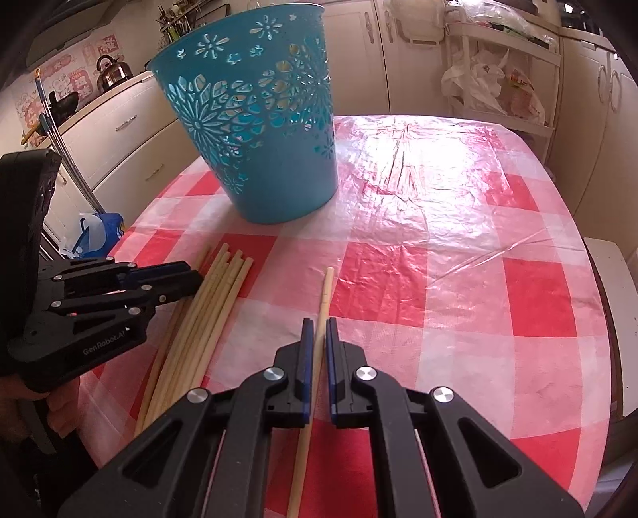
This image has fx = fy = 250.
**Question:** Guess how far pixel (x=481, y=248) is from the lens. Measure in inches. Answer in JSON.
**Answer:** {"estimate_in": 5.6}

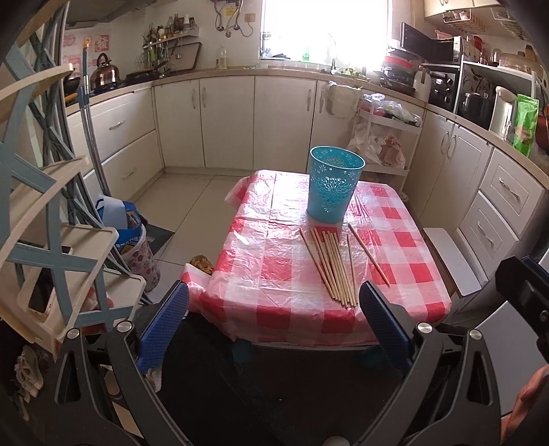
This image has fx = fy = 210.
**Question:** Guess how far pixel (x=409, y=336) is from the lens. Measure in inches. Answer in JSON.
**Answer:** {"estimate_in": 2.4}

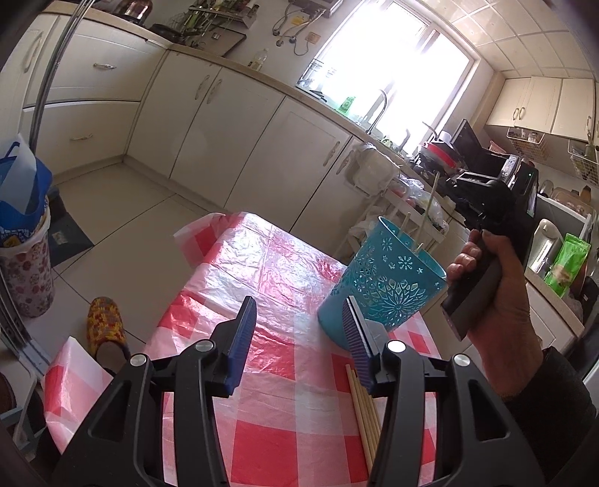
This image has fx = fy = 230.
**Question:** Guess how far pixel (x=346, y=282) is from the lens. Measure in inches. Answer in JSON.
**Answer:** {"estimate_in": 11.3}

